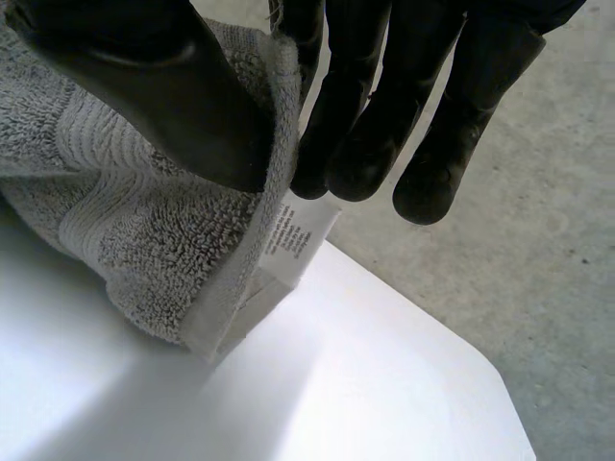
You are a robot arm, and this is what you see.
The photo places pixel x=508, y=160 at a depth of 55.8cm.
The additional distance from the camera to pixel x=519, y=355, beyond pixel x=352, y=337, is 21.1cm.
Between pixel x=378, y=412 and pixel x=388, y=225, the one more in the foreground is pixel x=378, y=412.
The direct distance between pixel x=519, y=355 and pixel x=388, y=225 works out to 30.0cm.
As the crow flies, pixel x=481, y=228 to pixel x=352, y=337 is 31.5cm.
